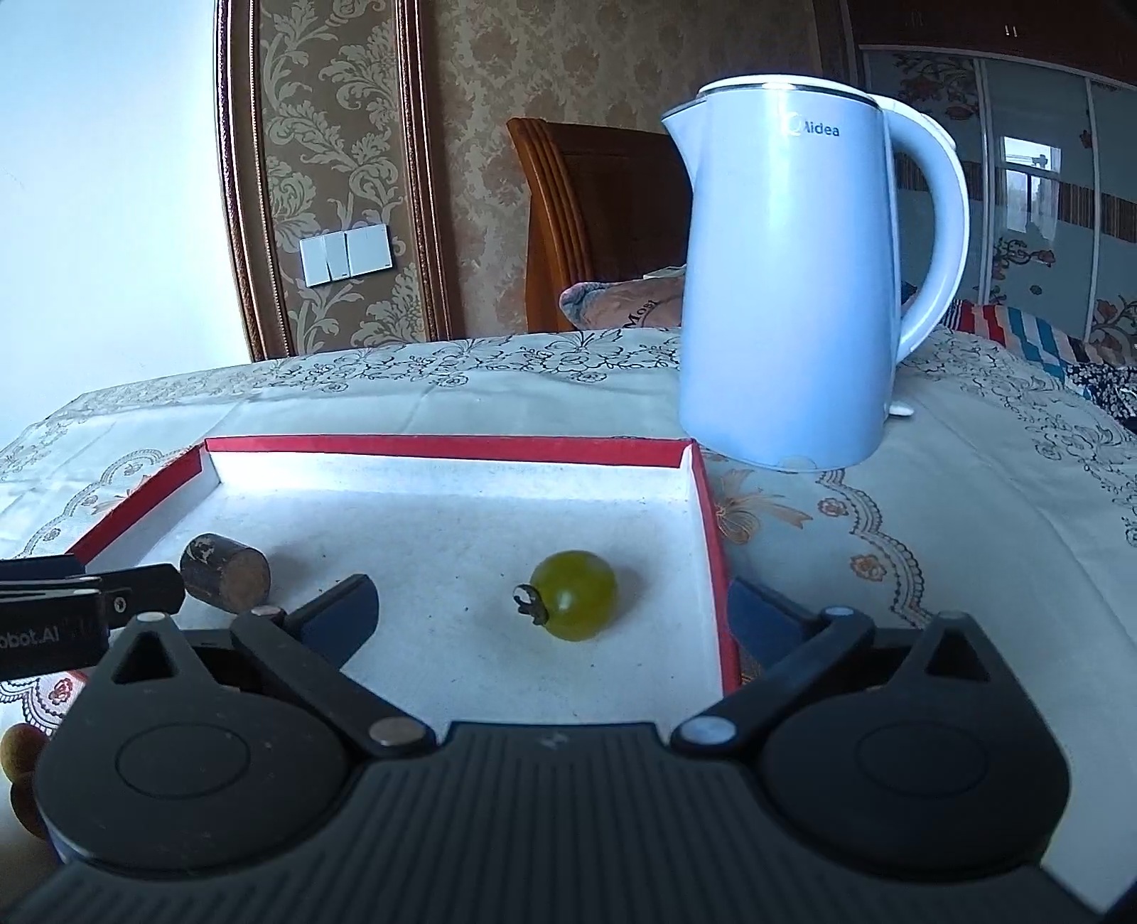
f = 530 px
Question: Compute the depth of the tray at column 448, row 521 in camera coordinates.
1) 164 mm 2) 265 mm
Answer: 2)

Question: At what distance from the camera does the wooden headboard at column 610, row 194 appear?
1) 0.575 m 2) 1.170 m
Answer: 2)

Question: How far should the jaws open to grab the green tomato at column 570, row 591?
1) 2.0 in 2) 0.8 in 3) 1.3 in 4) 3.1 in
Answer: 3)

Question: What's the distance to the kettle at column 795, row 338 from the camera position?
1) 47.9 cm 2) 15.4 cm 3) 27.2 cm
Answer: 3)

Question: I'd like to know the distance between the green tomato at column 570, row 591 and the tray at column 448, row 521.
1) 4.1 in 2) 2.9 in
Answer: 1)

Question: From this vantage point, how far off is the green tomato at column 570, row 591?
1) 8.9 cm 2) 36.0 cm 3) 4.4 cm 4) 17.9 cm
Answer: 4)

